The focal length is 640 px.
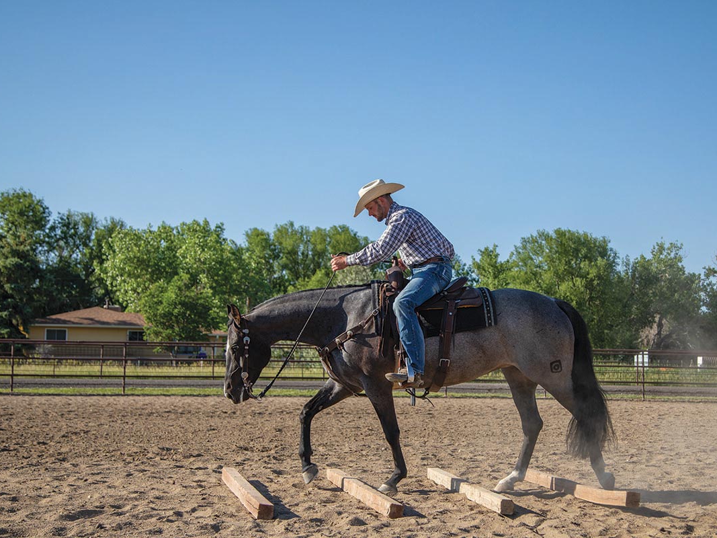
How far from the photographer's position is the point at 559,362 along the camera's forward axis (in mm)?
5977

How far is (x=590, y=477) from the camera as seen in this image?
6973 millimetres

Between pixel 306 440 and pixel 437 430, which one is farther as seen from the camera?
pixel 437 430

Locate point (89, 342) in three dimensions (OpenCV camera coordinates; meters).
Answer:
(-8.04, 2.20, 19.19)

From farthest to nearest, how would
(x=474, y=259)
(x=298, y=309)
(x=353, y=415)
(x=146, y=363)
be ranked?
(x=474, y=259) > (x=146, y=363) > (x=353, y=415) > (x=298, y=309)

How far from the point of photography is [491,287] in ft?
186

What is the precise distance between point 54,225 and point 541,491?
67955 mm

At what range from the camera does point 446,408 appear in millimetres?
14832

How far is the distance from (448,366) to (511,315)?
769 mm

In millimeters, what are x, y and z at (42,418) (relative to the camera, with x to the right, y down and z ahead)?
(-5733, 2716, 11651)

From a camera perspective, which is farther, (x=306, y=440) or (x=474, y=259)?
(x=474, y=259)

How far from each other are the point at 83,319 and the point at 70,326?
130 cm

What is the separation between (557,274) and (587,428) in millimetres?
47826

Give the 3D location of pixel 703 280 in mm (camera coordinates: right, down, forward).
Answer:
(29539, 1012, 54547)

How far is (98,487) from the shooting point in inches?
244

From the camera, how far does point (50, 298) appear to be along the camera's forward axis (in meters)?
50.6

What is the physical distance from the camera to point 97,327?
1741 inches

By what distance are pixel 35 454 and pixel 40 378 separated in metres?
14.0

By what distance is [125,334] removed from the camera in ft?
150

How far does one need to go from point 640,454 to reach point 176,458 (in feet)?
20.0

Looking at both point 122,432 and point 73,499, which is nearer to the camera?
point 73,499

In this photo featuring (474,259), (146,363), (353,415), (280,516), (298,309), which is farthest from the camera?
(474,259)

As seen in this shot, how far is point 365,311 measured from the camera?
6.14 metres
